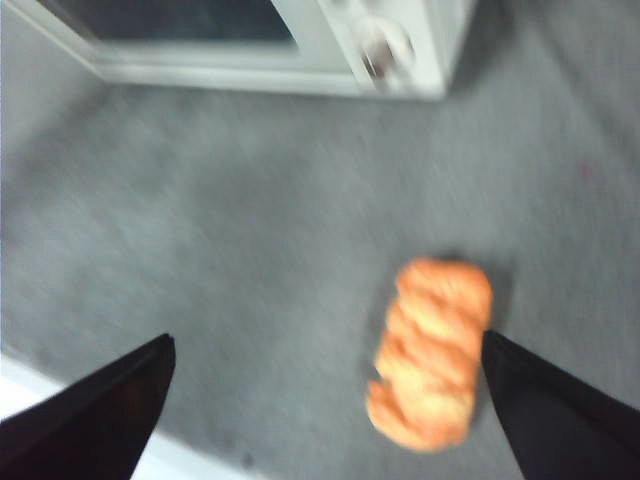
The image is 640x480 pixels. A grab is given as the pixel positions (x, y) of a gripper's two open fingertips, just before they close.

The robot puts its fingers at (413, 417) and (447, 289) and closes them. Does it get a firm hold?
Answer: No

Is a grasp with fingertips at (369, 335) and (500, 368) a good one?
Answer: Yes

